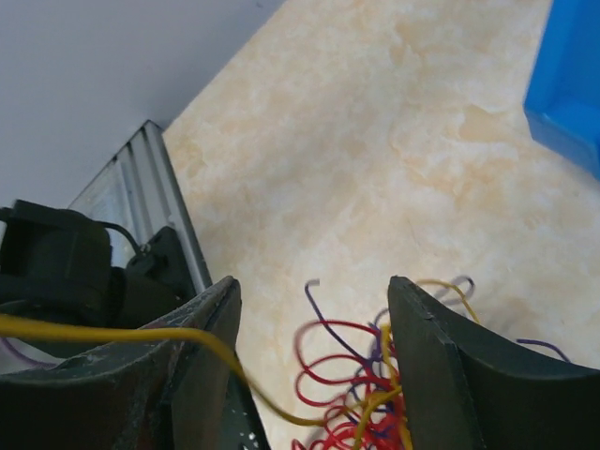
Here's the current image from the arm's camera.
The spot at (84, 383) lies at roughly 5.3 centimetres from the camera.
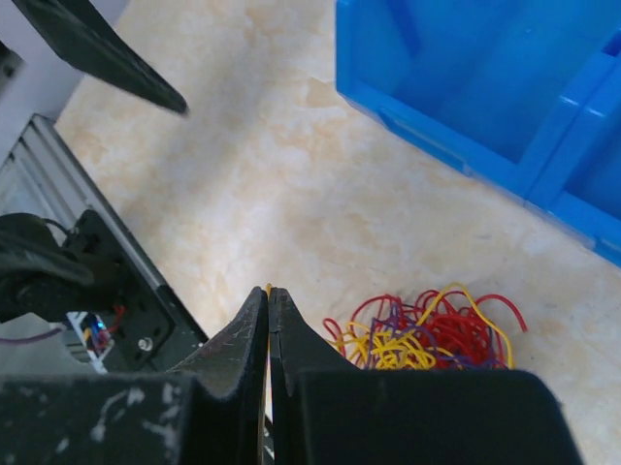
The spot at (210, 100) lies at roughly 44.1 centimetres from the camera.
